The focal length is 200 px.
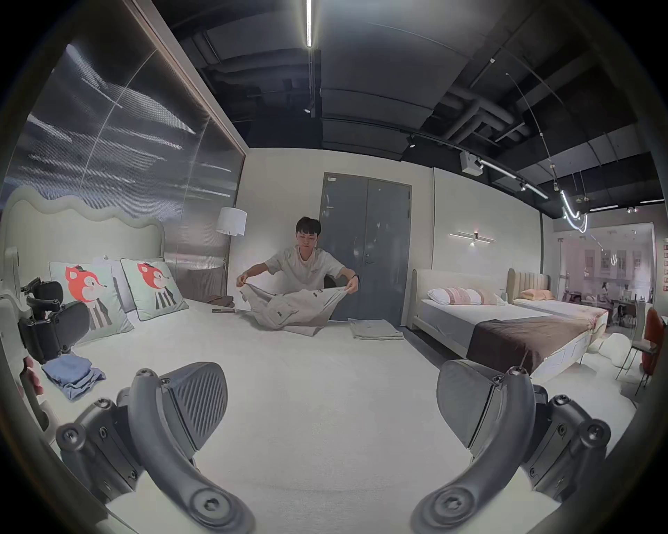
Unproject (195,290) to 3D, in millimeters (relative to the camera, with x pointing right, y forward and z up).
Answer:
(-1642, 1957, -269)

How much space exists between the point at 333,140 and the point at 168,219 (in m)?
2.468

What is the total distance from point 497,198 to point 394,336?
407.0 cm

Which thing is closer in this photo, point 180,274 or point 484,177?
point 180,274

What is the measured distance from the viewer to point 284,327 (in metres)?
1.054

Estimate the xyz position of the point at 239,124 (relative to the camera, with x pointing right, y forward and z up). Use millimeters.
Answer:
(-1751, 2776, 2662)

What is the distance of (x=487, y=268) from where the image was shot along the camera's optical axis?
300.4 cm

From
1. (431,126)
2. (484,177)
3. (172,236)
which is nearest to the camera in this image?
(172,236)

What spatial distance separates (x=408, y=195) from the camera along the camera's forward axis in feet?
9.664

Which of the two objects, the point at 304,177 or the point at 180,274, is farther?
the point at 304,177

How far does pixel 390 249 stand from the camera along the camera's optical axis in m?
2.946

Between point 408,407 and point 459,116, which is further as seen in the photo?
point 459,116

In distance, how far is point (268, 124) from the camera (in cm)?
279.1

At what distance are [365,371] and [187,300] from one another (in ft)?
4.554

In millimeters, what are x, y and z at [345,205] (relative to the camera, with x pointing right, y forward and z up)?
(174, 2889, 949)

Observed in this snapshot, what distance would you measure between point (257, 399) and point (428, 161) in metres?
3.882

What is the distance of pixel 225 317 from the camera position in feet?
3.518

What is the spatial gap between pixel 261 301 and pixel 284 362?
0.470 m

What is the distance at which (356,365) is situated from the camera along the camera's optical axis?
2.337 ft

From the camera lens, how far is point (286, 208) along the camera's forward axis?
2826mm

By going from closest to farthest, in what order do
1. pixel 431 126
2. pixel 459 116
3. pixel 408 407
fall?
pixel 408 407 → pixel 459 116 → pixel 431 126

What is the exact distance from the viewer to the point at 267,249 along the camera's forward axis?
279.5 cm

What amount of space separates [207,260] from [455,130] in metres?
4.325
